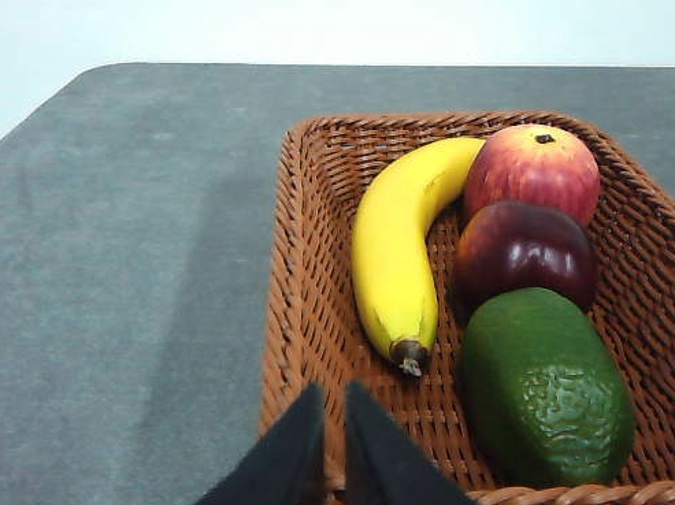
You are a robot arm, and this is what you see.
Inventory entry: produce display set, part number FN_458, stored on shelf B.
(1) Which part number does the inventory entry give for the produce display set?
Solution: Part number FN_458
(2) what is distance of the wicker basket seen at (299, 278) to the camera
Give it in cm.
Solution: 25.4
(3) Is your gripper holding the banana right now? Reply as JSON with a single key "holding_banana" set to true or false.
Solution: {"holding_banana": false}
(4) Find which of the surface at (589, 251) and the surface at (497, 401) lies farther from the camera.
Solution: surface at (589, 251)
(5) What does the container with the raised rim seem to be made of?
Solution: It seems to be made of woven brown wicker or a similar wicker-like material.
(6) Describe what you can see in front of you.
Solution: A brown woven basket sits on a grey surface, holding a yellow banana, a reddish apple-like fruit, a dark purple-red fruit and a green avocado-like fruit. The tips of my dark gripper show at the bottom edge, and the background behind the surface is pale.
